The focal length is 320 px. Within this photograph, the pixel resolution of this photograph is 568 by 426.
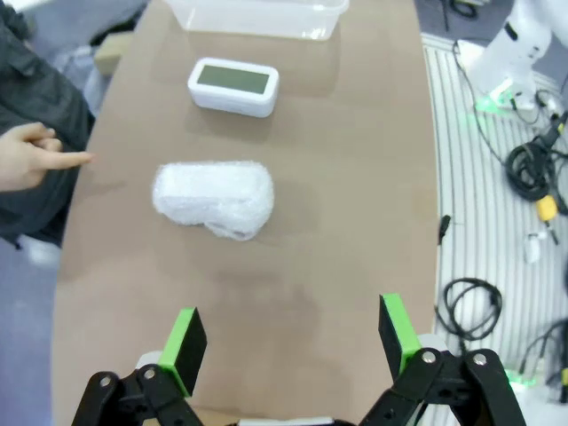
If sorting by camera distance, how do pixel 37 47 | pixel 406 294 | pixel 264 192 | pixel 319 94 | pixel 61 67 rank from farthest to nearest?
pixel 37 47 > pixel 61 67 > pixel 319 94 > pixel 406 294 > pixel 264 192

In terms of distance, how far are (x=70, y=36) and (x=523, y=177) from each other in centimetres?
263.5

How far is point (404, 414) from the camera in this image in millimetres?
74

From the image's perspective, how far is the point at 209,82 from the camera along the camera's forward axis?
0.459 m

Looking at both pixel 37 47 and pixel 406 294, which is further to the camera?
pixel 37 47

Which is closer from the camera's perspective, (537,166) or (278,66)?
(278,66)

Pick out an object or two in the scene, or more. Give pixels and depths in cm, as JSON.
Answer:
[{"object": "loose wrapped clock", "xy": [213, 197], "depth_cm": 38.1}]

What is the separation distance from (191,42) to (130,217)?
0.348 meters

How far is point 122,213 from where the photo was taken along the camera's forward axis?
45.3 cm

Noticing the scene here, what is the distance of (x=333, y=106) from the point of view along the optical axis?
1.667 feet

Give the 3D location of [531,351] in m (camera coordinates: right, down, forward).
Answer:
(0.554, 0.301, 0.536)

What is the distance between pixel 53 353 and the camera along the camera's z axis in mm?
396

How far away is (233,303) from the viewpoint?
433 millimetres

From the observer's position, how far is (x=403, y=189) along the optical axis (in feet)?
1.579

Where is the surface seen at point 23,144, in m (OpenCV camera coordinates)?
(-0.310, -0.087, 0.281)

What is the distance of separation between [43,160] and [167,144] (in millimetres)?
212

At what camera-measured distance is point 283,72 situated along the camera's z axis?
52.0 cm

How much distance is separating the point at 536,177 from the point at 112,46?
1.821 metres
